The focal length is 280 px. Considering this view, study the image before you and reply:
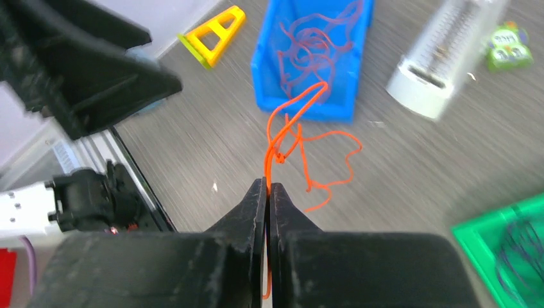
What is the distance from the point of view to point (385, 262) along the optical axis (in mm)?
32

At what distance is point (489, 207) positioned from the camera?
14.86 inches

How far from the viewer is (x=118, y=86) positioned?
0.618 feet

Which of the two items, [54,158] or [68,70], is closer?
[68,70]

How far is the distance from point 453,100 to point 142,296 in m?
0.502

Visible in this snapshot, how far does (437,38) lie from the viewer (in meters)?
0.324

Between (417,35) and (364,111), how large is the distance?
0.534ft

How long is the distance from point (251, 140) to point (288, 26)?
20.8 centimetres

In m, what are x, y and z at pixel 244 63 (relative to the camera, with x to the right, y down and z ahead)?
(-0.057, -0.179, 0.540)

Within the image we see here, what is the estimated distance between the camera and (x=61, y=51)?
159 mm

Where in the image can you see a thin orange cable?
(301,147)

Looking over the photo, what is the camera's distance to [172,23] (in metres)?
0.640

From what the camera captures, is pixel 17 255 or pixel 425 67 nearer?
pixel 425 67

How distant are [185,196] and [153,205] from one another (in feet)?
0.216

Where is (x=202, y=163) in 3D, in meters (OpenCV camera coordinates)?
(-0.130, 0.015, 0.506)

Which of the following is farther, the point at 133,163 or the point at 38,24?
the point at 133,163

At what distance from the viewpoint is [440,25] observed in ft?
1.016

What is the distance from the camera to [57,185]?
1.248ft
